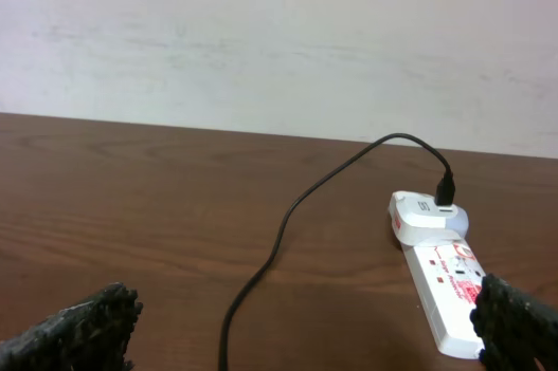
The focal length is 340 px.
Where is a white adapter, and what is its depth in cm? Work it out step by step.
Location: (430, 226)
Endpoints: (419, 193), (479, 354)
Span in the image = √((479 − 419)² + (354 − 193)²) = 172 px
True span ≈ 15.4 cm
Depth = focal length × true span ÷ span in the image = 340 × 15.4 ÷ 172 = 30.4 cm
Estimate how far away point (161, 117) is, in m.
0.607
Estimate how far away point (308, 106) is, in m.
0.588
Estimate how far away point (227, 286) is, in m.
0.310
